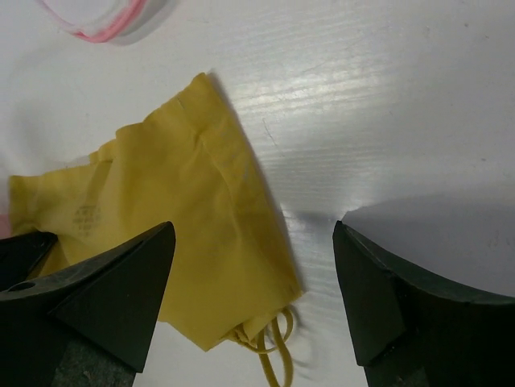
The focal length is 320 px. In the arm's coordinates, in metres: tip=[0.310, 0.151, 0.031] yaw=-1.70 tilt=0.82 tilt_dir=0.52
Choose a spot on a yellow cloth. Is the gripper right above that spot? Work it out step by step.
Yellow cloth: at (181, 167)
Spot straight below the gripper: (275, 218)
Error right in the picture: about -0.063 m
Error up in the picture: about 0.022 m
Picture right, in the arm's axes = (cos(yaw), sin(yaw)) = (cos(-1.70), sin(-1.70)) = (-0.129, -0.992)
Picture up, in the arm's axes = (-sin(yaw), cos(yaw)) = (0.992, -0.129)
Move = error right * picture right + error up * picture up = -0.063 * (-0.129, -0.992) + 0.022 * (0.992, -0.129) = (0.030, 0.060) m
New position = tip + move = (0.310, 0.151) + (0.030, 0.060) = (0.340, 0.211) m
Length of the move = sqrt(0.030^2 + 0.060^2) = 0.067 m
Lined up (within 0.02 m)? 0.067 >= 0.02, so no
